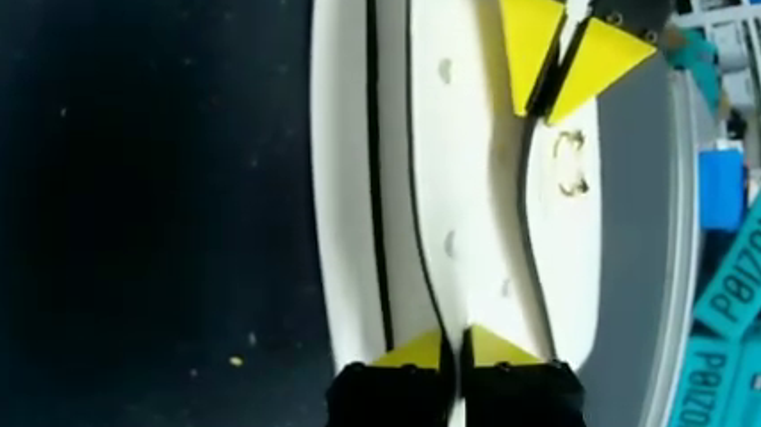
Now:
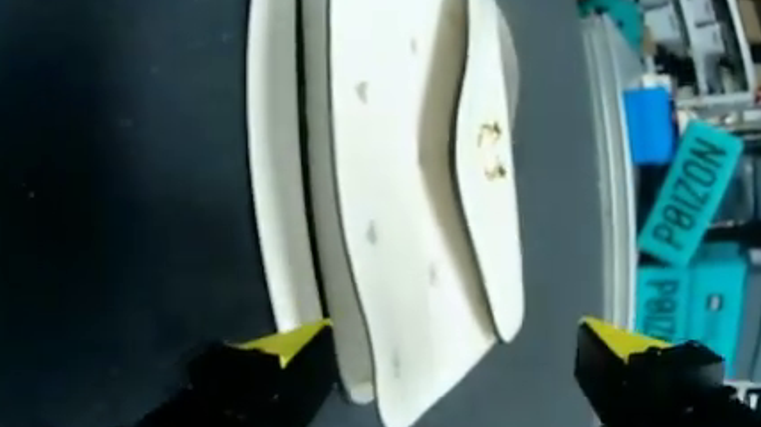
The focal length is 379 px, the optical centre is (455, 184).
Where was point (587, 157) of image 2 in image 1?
[659, 213]
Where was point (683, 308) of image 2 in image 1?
[727, 384]
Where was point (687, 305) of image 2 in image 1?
[731, 381]
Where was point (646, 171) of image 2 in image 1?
[712, 238]
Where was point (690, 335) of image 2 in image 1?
[726, 414]
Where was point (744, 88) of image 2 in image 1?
out of view
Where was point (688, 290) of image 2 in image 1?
[736, 366]
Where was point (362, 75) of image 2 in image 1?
[446, 51]
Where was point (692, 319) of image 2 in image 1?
[734, 396]
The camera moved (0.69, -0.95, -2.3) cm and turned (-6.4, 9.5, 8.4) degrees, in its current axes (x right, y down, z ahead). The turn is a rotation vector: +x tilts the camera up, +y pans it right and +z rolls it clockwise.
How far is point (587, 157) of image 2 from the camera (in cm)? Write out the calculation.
Same point in image 1: (659, 213)
Lens distortion: too large to triangulate
Depth ≈ 50.7 cm
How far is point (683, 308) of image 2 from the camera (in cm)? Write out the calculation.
Same point in image 1: (727, 384)
Lens distortion: too large to triangulate
Depth ≈ 83.6 cm
